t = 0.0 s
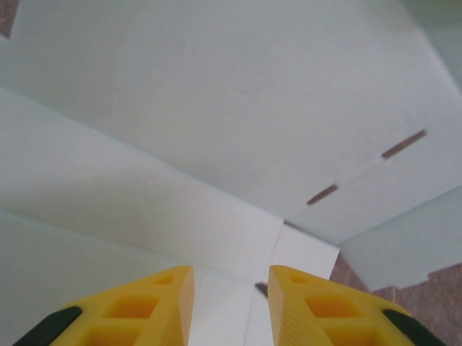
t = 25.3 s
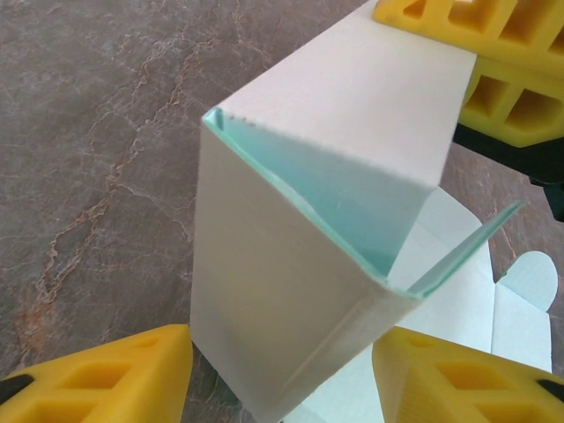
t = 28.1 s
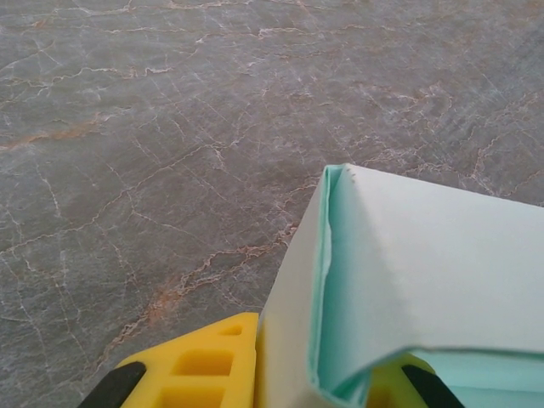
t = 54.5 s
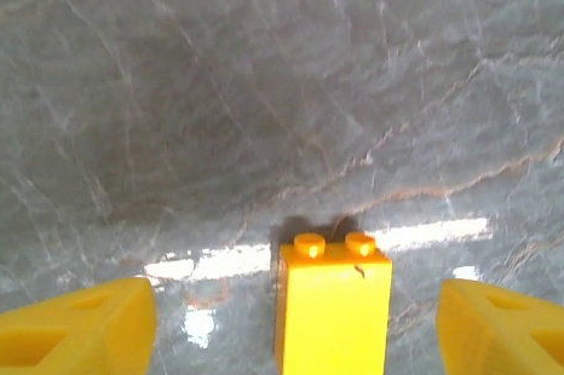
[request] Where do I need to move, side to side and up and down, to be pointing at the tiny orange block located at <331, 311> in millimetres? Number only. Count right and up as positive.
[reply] 11, -38
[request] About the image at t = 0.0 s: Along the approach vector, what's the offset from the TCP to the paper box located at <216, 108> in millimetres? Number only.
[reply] 51
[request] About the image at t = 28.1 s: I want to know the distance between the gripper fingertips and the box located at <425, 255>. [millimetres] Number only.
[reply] 45
